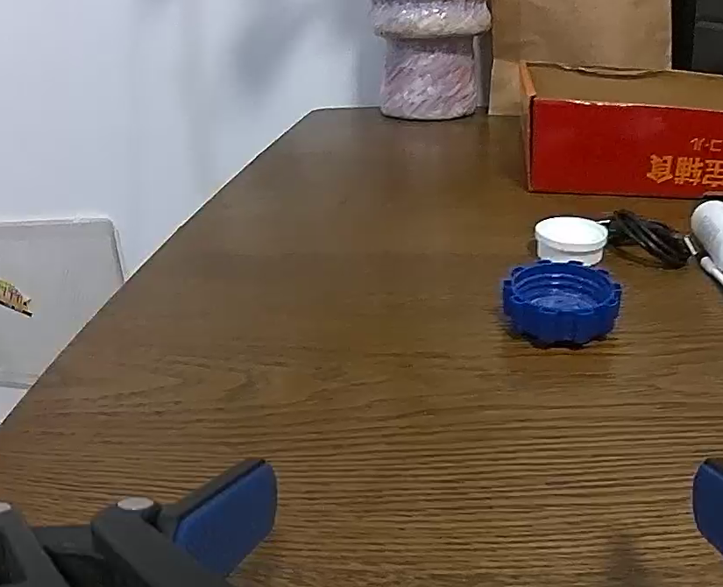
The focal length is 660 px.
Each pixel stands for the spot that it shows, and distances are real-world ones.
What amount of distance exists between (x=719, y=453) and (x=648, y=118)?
0.29m

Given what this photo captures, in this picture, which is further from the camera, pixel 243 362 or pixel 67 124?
pixel 67 124

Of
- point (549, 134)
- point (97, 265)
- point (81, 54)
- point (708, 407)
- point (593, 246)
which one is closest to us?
point (708, 407)

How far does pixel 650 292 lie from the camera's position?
32.2cm

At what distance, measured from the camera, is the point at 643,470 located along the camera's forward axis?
0.680 ft

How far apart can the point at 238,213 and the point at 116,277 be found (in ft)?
2.03

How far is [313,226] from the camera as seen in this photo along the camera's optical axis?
43.8 centimetres

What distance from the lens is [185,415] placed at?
26.1 cm

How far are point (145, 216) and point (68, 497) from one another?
0.80m

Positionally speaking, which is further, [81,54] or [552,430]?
[81,54]

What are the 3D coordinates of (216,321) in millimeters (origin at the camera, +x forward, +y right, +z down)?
(330, -75, 14)

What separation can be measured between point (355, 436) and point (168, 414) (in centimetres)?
8.1

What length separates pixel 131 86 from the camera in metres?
0.87

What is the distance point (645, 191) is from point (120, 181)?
766mm

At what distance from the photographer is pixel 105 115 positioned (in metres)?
0.90

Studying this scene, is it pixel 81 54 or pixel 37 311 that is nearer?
pixel 81 54

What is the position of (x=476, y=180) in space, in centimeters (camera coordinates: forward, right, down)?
(50.2, 8.8, -8.9)

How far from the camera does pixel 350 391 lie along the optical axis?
0.27 m

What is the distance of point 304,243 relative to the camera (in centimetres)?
41.4

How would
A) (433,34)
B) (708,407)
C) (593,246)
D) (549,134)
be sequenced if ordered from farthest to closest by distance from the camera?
(433,34)
(549,134)
(593,246)
(708,407)

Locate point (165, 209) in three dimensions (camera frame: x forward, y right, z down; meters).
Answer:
(0.949, -0.298, -0.124)

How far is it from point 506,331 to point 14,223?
97.7cm

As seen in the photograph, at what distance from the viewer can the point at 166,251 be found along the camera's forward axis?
16.56 inches
